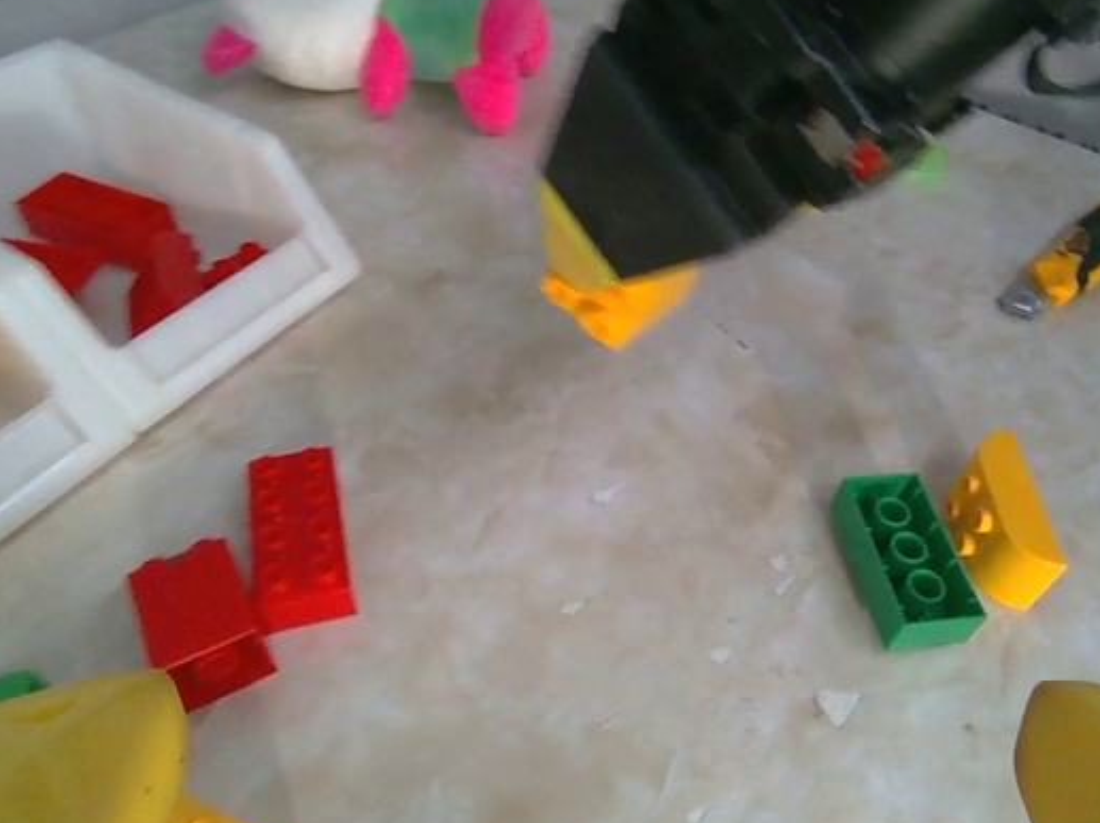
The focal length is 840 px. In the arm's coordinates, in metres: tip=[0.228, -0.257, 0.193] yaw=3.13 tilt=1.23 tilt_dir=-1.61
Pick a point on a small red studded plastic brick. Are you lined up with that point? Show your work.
Small red studded plastic brick: pixel (77, 211)
Where the gripper would land if lowered vertically: below the image
Error right in the image ≈ -0.235 m
Error up in the image ≈ 0.299 m
Image right, in the arm's axes = (cos(yaw), sin(yaw)) = (cos(3.13), sin(3.13)) = (-1.000, 0.012)
Image up, in the arm's axes = (-sin(yaw), cos(yaw)) = (-0.012, -1.000)
Move = error right × image right + error up × image up = -0.235 × (-1.000, 0.012) + 0.299 × (-0.012, -1.000) = (0.231, -0.302) m
Target = tip + move = (0.228, -0.257) + (0.231, -0.302) = (0.459, -0.559) m
Distance to move = √(0.231² + (-0.302)²) = 0.380 m
Lined up (within 0.02 m)? 0.380 ≥ 0.02, so no
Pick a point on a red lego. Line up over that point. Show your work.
Red lego: pixel (198, 626)
Where the gripper would land if lowered vertically: below the image
Error right in the image ≈ -0.109 m
Error up in the image ≈ 0.089 m
Image right, in the arm's axes = (cos(yaw), sin(yaw)) = (cos(3.13), sin(3.13)) = (-1.000, 0.012)
Image up, in the arm's axes = (-sin(yaw), cos(yaw)) = (-0.012, -1.000)
Move = error right × image right + error up × image up = -0.109 × (-1.000, 0.012) + 0.089 × (-0.012, -1.000) = (0.108, -0.090) m
Target = tip + move = (0.228, -0.257) + (0.108, -0.090) = (0.336, -0.347) m
Distance to move = √(0.108² + (-0.090)²) = 0.141 m
Already lined up (within 0.02 m)? 0.141 ≥ 0.02, so no
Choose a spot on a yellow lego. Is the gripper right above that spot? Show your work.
Yellow lego: pixel (1013, 556)
Where the gripper would land if lowered vertically: below the image
Error right in the image ≈ 0.163 m
Error up in the image ≈ 0.133 m
Image right, in the arm's axes = (cos(yaw), sin(yaw)) = (cos(3.13), sin(3.13)) = (-1.000, 0.012)
Image up, in the arm's axes = (-sin(yaw), cos(yaw)) = (-0.012, -1.000)
Move = error right × image right + error up × image up = 0.163 × (-1.000, 0.012) + 0.133 × (-0.012, -1.000) = (-0.165, -0.131) m
Target = tip + move = (0.228, -0.257) + (-0.165, -0.131) = (0.063, -0.388) m
Distance to move = √((-0.165)² + (-0.131)²) = 0.211 m
Lined up (within 0.02 m)? 0.211 ≥ 0.02, so no
